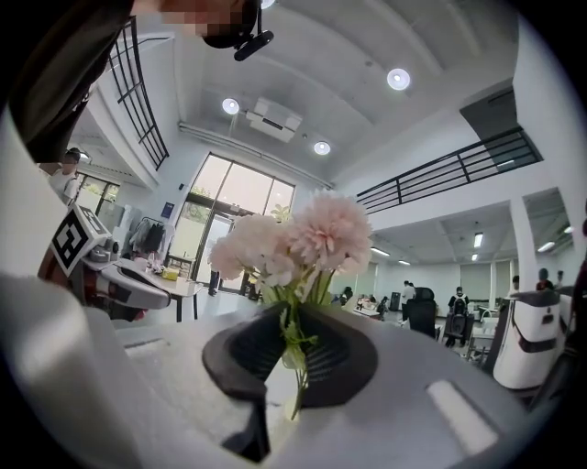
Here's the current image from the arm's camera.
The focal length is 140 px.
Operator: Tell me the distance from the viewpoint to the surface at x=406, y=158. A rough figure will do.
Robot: 2.73 m
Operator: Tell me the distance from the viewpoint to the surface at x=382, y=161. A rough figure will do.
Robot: 3.47 m
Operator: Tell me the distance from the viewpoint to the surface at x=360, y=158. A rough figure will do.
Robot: 4.26 m
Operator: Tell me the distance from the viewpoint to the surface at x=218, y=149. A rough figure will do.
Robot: 4.32 m
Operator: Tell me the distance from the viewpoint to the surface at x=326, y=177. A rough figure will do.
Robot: 5.87 m
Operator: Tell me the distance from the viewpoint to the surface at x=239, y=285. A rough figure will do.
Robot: 4.54 m
